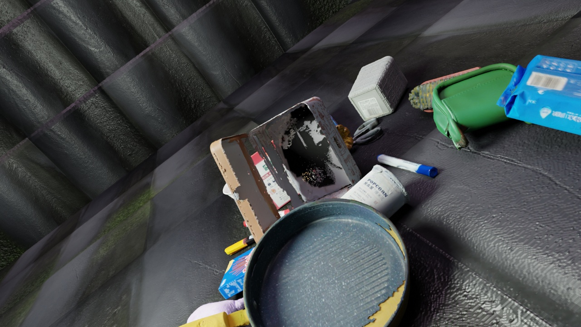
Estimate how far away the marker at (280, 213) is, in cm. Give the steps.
Edges: (243, 224), (290, 211)
Real span parallel to the image plane ~ 9.6 cm
Span in pixels = sqrt((290 - 243)**2 + (224 - 211)**2) = 49 px
Focal length ~ 420 px
Distance = focal length * real span / span in pixels = 420 * 9.6 / 49 = 82.3 cm
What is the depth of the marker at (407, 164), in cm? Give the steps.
Edges: (377, 156), (437, 173)
Real span parallel to the image plane ~ 10.3 cm
Span in pixels = sqrt((437 - 377)**2 + (173 - 156)**2) = 62 px
Distance = focal length * real span / span in pixels = 420 * 10.3 / 62 = 69.8 cm
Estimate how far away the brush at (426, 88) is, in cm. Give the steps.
Edges: (428, 112), (477, 66)
Real span parallel to the image plane ~ 12.1 cm
Span in pixels = sqrt((477 - 428)**2 + (112 - 66)**2) = 67 px
Distance = focal length * real span / span in pixels = 420 * 12.1 / 67 = 75.9 cm
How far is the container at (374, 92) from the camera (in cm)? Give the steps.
Edges: (352, 105), (403, 73)
Real span parallel to the image plane ~ 13.2 cm
Span in pixels = sqrt((403 - 352)**2 + (105 - 73)**2) = 60 px
Distance = focal length * real span / span in pixels = 420 * 13.2 / 60 = 92.4 cm
